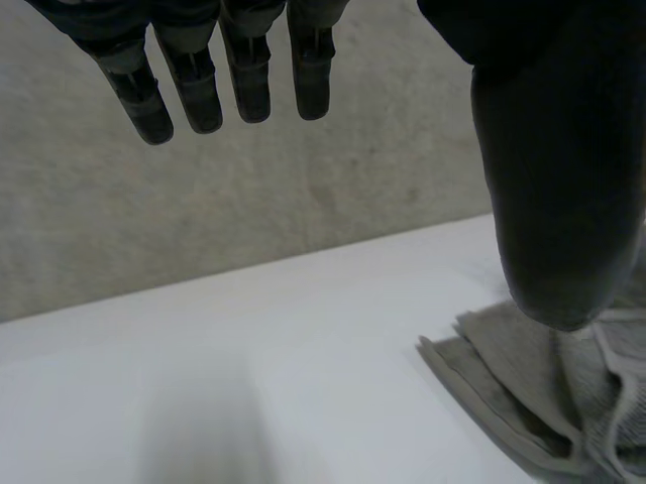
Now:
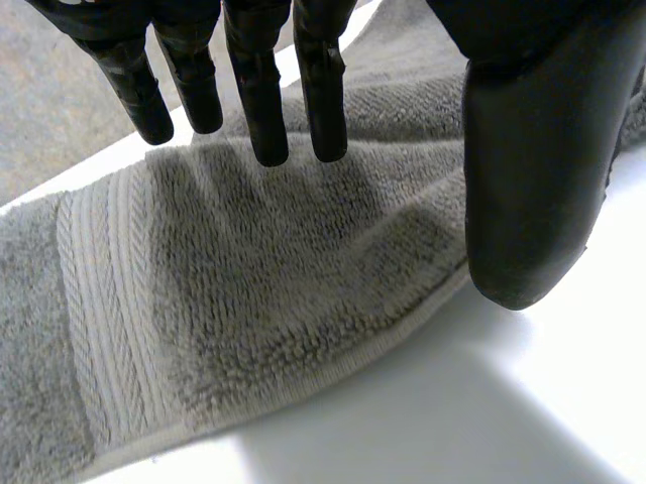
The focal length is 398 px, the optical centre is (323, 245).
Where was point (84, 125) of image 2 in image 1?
[144, 264]
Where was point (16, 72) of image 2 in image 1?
[108, 208]
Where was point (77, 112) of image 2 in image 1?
[143, 252]
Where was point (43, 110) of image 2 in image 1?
[115, 243]
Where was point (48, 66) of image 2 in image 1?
[138, 210]
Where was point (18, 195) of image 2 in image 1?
[53, 309]
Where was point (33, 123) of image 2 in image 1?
[100, 252]
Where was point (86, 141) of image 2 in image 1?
[139, 278]
